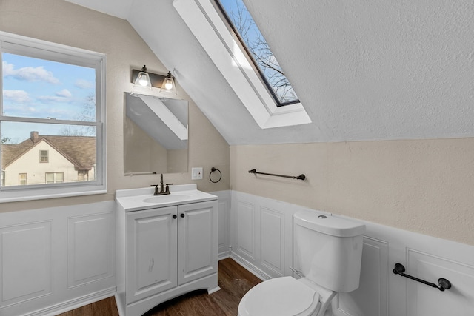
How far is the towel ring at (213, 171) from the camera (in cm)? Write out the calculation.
Edges: (215, 167), (215, 183)
Real size: about 17.8 cm
Apparent size = 183 - 167 = 16 px
Focal length: about 230 px
Depth = focal length * real size / apparent size = 230 * 17.8 / 16 = 255.9 cm
